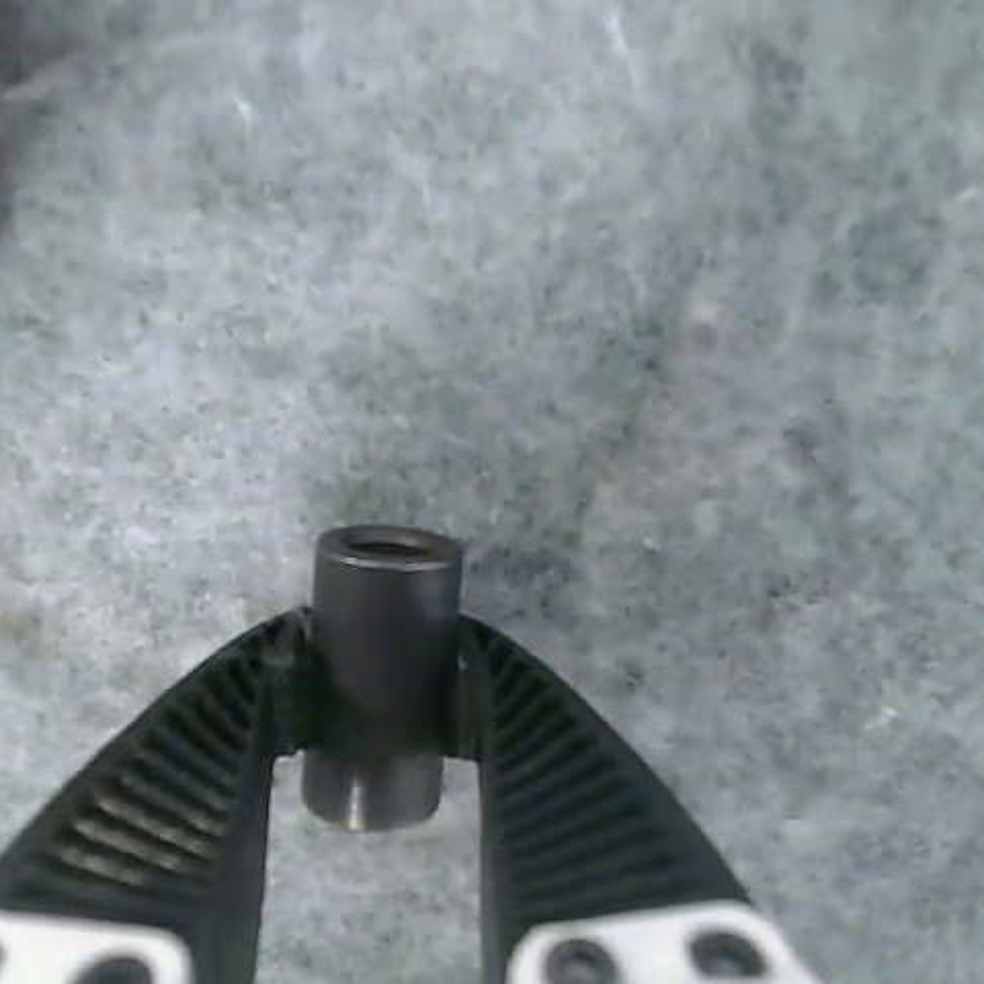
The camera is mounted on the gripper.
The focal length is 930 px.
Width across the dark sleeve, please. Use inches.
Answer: 0.6 inches
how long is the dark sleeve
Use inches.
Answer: 1.5 inches
